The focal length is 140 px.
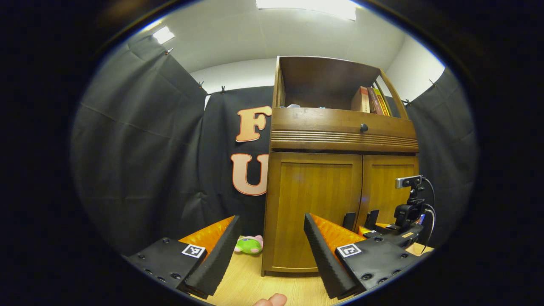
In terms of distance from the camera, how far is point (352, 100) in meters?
0.721

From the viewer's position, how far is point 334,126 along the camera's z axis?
36.7 centimetres

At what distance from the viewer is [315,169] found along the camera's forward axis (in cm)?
36.5

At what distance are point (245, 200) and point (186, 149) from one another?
577 mm

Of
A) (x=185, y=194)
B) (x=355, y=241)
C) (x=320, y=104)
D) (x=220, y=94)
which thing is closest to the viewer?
(x=355, y=241)

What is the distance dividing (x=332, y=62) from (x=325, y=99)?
0.333 m

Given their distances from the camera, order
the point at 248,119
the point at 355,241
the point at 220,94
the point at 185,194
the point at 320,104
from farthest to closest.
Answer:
the point at 220,94 > the point at 248,119 > the point at 320,104 > the point at 185,194 > the point at 355,241

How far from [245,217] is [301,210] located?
2.214 feet

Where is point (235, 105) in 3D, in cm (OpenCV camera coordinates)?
(-30.2, -48.3, 106.7)

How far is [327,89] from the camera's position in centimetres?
77.1

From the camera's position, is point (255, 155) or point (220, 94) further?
point (220, 94)

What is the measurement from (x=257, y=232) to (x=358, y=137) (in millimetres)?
931

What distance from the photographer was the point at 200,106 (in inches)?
39.33

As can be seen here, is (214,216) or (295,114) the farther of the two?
(214,216)

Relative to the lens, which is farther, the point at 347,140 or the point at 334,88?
the point at 334,88

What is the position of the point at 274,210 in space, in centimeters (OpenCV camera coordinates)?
(1.1, 18.3, 36.4)

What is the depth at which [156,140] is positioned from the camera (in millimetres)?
536

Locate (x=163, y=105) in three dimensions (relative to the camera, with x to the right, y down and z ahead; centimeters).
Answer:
(-64.0, -33.3, 56.8)

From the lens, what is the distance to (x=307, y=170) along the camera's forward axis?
1.209ft

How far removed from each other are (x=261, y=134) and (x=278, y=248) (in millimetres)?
788

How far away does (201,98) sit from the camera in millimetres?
1014

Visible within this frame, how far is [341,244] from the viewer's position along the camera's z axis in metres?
0.072

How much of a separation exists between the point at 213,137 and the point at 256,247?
0.902 metres
